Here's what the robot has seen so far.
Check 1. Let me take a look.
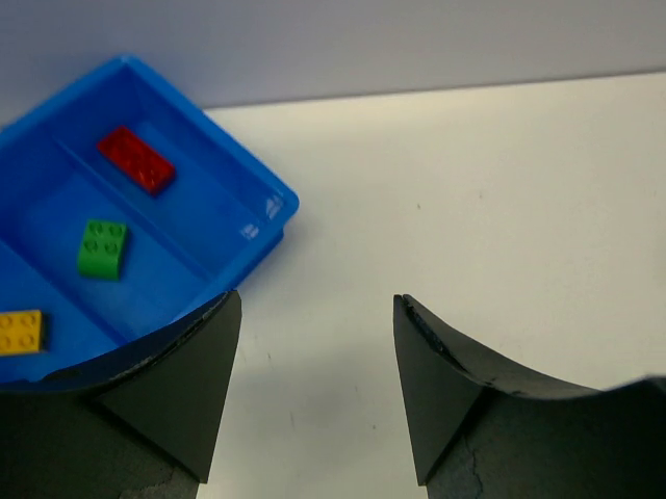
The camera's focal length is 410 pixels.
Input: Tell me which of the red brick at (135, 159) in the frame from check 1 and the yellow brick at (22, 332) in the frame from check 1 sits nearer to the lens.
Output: It looks like the yellow brick is nearer.
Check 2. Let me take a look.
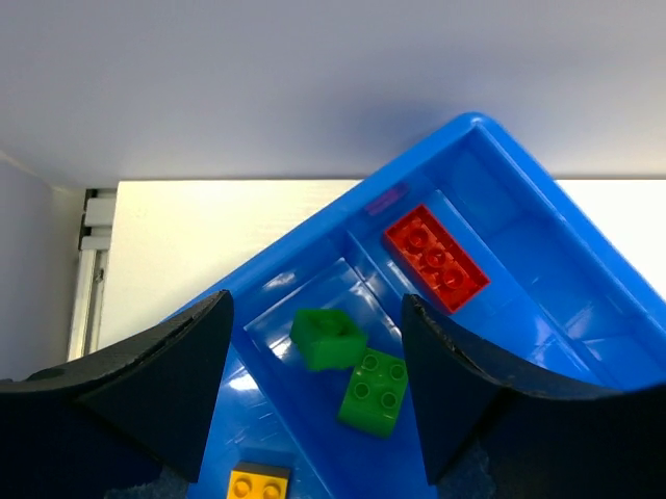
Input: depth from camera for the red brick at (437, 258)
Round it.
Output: 25cm or so.
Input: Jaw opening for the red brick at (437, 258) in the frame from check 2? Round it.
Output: I'd put it at 3cm.
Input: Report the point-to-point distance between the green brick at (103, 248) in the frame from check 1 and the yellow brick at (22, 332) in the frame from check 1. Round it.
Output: Just about 9cm.
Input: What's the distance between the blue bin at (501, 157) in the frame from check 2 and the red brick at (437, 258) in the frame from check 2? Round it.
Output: Somewhere around 7cm.
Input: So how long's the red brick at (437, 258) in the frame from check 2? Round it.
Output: That's around 6cm.
